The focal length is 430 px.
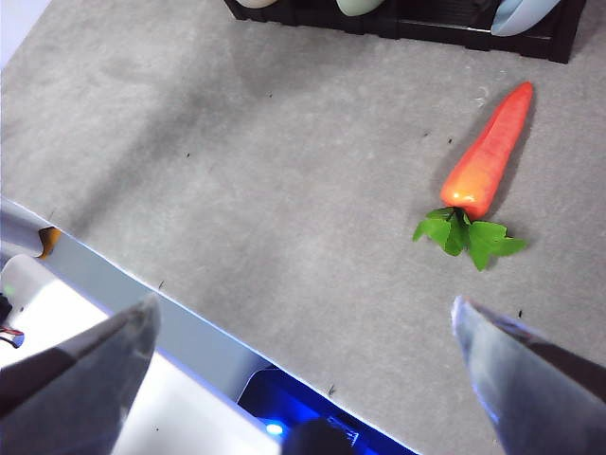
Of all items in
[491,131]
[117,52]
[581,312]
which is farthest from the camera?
[117,52]

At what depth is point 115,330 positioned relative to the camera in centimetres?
10.5

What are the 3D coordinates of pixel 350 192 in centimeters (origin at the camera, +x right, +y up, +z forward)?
(3.9, 3.3, 41.6)

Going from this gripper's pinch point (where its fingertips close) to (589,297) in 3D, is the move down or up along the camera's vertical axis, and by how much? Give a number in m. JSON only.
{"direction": "down", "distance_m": 0.027}

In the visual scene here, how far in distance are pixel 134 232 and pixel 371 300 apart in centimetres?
29.2

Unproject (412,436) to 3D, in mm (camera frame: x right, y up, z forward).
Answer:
(77, -160, 327)

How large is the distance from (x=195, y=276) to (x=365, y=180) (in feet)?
0.663

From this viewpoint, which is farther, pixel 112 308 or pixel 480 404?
pixel 112 308

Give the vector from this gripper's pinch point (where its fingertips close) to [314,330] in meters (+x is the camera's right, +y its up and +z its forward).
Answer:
(0.004, -0.068, 0.249)

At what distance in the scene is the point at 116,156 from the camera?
0.554 meters

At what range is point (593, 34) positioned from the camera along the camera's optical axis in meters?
0.385

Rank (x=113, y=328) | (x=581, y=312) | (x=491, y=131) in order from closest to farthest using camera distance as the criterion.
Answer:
(x=113, y=328), (x=581, y=312), (x=491, y=131)

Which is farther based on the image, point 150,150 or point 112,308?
point 150,150

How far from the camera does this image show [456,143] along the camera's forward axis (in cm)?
39.5

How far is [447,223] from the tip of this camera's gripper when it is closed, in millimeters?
220

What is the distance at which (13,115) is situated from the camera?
0.674m

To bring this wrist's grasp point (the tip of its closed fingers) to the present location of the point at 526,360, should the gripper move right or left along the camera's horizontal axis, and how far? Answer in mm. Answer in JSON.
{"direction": "right", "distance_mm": 50}

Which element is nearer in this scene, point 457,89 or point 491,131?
point 491,131

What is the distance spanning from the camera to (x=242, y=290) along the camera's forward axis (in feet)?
1.384

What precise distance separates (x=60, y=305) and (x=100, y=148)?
0.209 metres

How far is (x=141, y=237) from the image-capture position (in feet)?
1.612

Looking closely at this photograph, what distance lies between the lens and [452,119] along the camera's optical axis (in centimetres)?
40.5

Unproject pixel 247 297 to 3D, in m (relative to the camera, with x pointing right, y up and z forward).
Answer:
(-0.062, -0.070, 0.418)

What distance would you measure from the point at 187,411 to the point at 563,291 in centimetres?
33.5

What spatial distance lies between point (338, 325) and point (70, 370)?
11.97 inches

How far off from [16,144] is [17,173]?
57mm

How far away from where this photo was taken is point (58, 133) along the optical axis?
61.5cm
